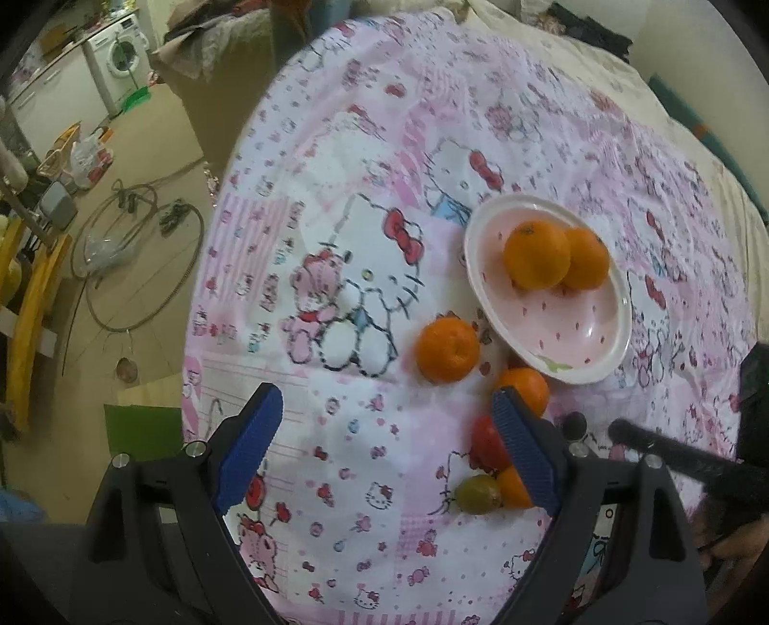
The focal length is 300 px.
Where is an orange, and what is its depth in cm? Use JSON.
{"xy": [447, 343], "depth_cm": 18.7}
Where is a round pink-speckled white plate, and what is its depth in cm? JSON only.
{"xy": [572, 337], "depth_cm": 23.9}
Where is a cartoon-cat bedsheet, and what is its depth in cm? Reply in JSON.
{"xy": [385, 133], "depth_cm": 27.8}
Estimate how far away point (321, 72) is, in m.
0.27
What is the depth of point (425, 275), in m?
0.23
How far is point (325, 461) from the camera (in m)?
0.16
